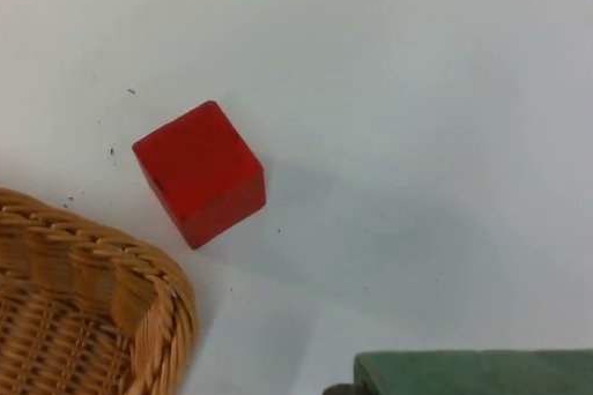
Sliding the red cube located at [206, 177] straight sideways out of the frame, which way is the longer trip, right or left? right
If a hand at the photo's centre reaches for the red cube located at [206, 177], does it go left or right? left
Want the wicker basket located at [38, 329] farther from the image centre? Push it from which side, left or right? right
